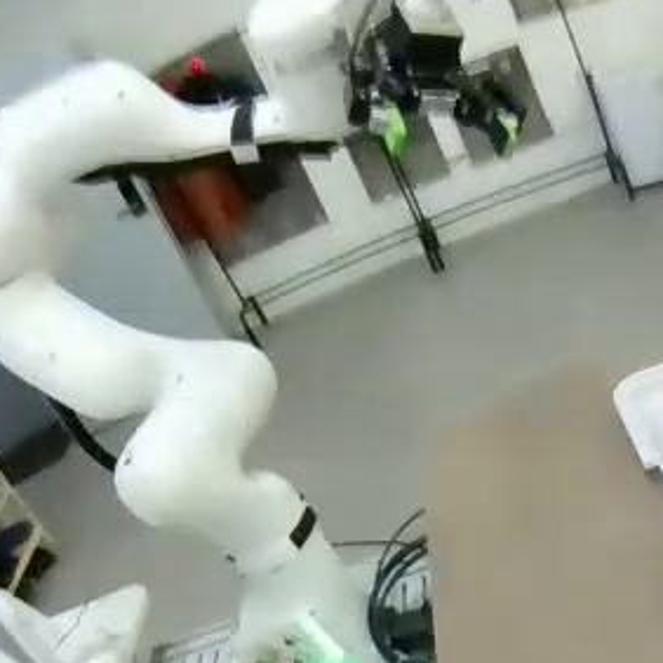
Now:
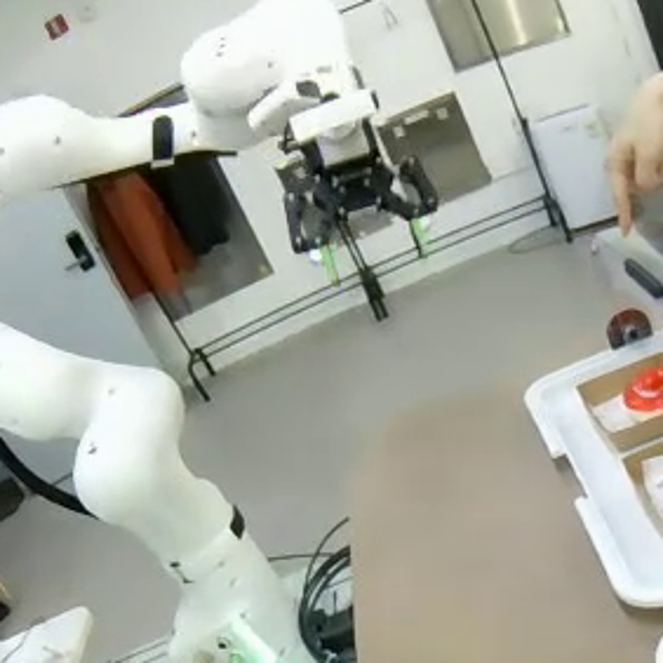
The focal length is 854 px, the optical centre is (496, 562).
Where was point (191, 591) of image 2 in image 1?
[256, 584]
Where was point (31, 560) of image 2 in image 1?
[79, 508]
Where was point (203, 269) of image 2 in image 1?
[257, 216]
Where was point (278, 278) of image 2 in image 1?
[334, 227]
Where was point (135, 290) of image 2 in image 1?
[187, 236]
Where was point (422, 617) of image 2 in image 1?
[507, 638]
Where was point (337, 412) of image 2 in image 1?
[393, 368]
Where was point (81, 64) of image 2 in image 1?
[134, 8]
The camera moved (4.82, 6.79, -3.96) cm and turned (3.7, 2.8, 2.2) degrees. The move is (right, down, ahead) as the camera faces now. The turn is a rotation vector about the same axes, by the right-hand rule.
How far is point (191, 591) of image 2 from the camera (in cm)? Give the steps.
In image 1: (256, 584)
Lens distortion: too large to triangulate
Depth by eye: about 101.1 cm
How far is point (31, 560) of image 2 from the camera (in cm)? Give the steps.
In image 1: (79, 508)
Lens distortion: too large to triangulate
Depth by eye: about 351.4 cm
